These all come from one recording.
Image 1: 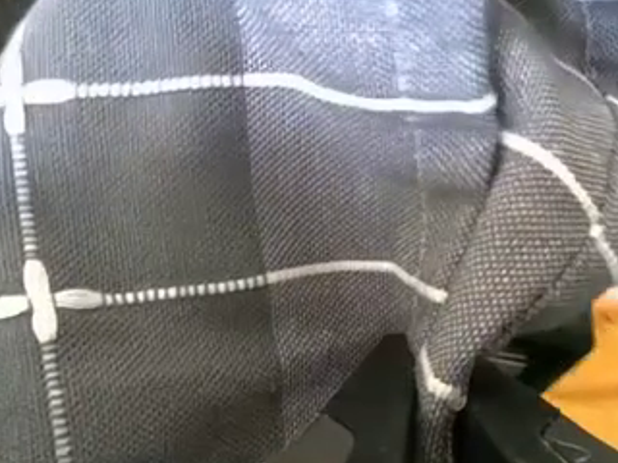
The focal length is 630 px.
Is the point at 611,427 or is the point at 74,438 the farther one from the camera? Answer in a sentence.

That would be the point at 611,427.

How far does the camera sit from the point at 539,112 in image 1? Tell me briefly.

Estimated at 9.5cm.

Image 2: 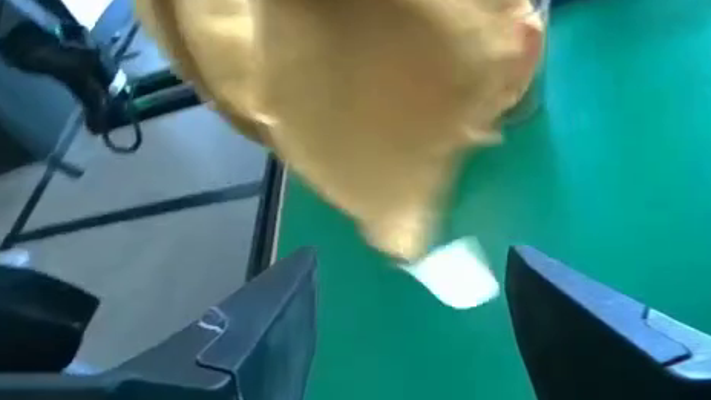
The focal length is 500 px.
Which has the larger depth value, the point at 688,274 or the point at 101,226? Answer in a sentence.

The more distant is the point at 101,226.

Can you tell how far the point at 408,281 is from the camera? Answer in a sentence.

The camera is 34.9cm from the point at 408,281.

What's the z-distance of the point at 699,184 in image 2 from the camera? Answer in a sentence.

The point at 699,184 in image 2 sits about 31.9cm away.

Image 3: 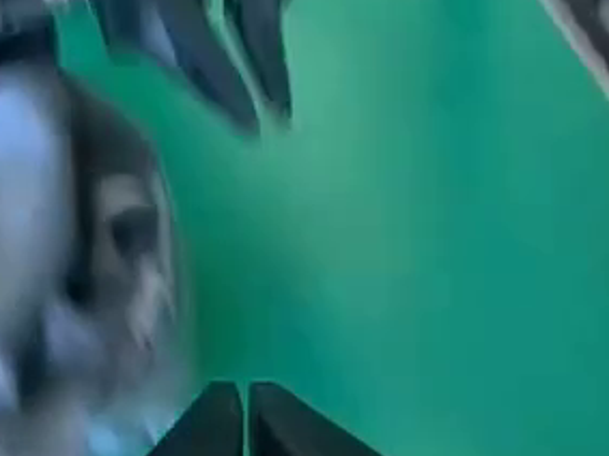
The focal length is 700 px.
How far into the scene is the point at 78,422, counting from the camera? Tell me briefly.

About 26.0cm.

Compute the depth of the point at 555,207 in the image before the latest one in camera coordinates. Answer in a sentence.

I'd estimate 34.6cm.

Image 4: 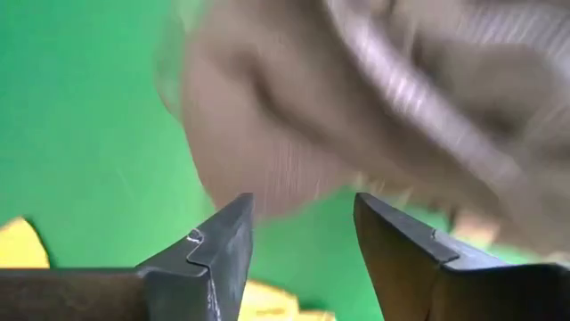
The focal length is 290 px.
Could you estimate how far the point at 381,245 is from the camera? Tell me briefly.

Depth: 8.4cm.

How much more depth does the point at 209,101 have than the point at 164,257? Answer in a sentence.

The point at 209,101 is farther by 17.8cm.

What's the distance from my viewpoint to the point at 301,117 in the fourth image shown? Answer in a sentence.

It's about 23.3cm away.

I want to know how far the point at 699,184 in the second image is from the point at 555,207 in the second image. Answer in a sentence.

It comes to 9.3cm.

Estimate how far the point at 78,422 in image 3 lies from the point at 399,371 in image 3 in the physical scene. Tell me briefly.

Straight line: 17.8cm.

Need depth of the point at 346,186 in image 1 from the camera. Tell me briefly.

10.7cm from the camera.

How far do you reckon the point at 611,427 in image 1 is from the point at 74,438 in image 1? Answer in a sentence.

That's roughly 52.2cm.

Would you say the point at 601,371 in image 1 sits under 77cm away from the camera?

Yes

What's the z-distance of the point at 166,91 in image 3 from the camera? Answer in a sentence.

I'd say 53.1cm.

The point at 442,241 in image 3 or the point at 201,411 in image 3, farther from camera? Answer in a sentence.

The point at 442,241 in image 3 is more distant.

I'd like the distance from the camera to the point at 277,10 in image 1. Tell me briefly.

Depth: 10.9cm.

